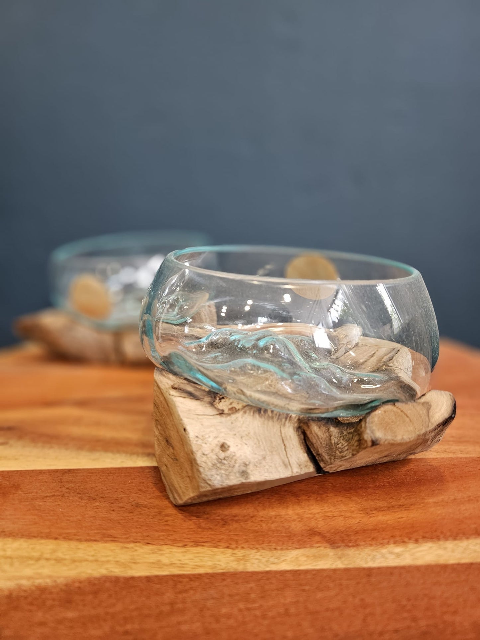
Whats the length of the teak root wood stand at [276, 440]
A rough figure will do. -> 16 centimeters
Whats the length of the clear glass bowl at [294, 327]
A rough figure will do. -> 16 centimeters
What's the distance from my viewpoint to the clear glass bowl at [294, 327]? A rough figure will do. -> 47 centimeters
Estimate how far from the lens the teak root wood stand at [276, 440] is. A rough figure will do. -> 48 centimeters
